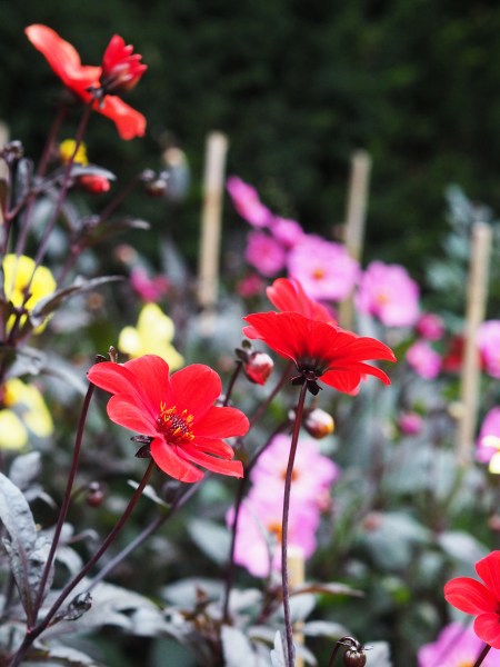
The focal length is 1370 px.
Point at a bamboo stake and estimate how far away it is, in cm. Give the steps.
Pixel: (470, 340)
Edge pixels: (463, 465), (481, 222)
Size in the image = √((481 − 463)² + (465 − 222)²) = 244 px
Real size ≈ 27.9 cm
Distance from the camera = focal length × real size ÷ size in the image = 1370 × 27.9 ÷ 244 = 156.7 cm
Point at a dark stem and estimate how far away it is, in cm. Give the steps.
Pixel: (63, 504)
Edge pixels: (32, 624), (92, 386)
Size in the image = √((92 − 32)² + (624 − 386)²) = 245 px
Real size ≈ 12.6 cm
Distance from the camera = focal length × real size ÷ size in the image = 1370 × 12.6 ÷ 245 = 70.5 cm
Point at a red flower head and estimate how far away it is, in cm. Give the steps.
Pixel: (173, 414)
Edge pixels: (102, 362), (242, 468)
Size in the image = √((242 − 102)² + (468 − 362)²) = 176 px
Real size ≈ 8.9 cm
Distance from the camera = focal length × real size ÷ size in the image = 1370 × 8.9 ÷ 176 = 69.3 cm
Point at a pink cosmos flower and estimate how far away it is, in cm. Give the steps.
Pixel: (270, 530)
Edge pixels: (235, 551), (315, 506)
Size in the image = √((315 − 235)² + (551 − 506)²) = 92 px
Real size ≈ 8.2 cm
Distance from the camera = focal length × real size ÷ size in the image = 1370 × 8.2 ÷ 92 = 122.1 cm
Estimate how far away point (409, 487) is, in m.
1.48
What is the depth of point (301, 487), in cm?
126.9
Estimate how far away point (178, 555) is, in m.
1.36
